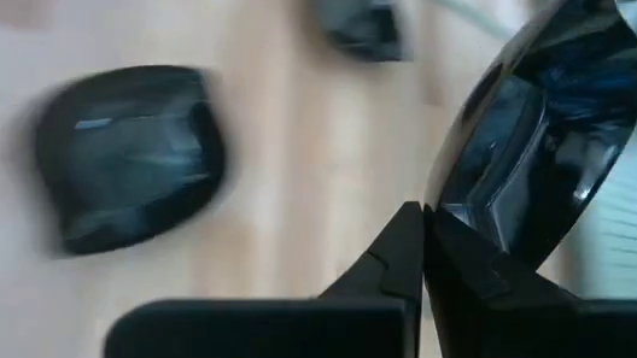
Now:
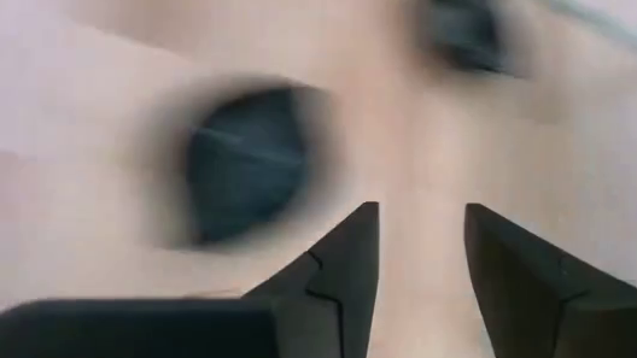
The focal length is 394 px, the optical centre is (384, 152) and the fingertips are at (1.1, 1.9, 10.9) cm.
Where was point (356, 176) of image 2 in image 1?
[262, 160]
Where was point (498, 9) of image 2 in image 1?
out of view
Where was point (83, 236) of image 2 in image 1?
out of view
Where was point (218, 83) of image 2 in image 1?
[109, 68]
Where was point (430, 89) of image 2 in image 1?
[323, 75]
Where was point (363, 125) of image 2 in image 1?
[264, 110]
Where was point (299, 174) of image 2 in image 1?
[206, 159]
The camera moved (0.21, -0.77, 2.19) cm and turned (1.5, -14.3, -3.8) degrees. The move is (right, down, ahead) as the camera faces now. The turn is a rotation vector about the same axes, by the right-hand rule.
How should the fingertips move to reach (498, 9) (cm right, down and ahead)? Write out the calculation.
Match in image 1: out of view, so can't triangulate
Depth by eye: about 30.8 cm
Right of the camera: about 9.0 cm
Down from the camera: about -11.3 cm
From the fingertips = (right, down, depth) - fingertips = (9.0, -11.3, 30.8) - (1.1, 1.9, 10.9) = (7.9, -13.2, 19.9) cm
If I closed now, would that point be between the fingertips? no
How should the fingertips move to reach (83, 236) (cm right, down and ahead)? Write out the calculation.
Match in image 1: out of view, so can't triangulate
Depth by eye: about 19.2 cm
Right of the camera: about -14.8 cm
Down from the camera: about 4.2 cm
From the fingertips = (right, down, depth) - fingertips = (-14.8, 4.2, 19.2) - (1.1, 1.9, 10.9) = (-15.9, 2.3, 8.3) cm
If I closed now, would that point be between the fingertips? no
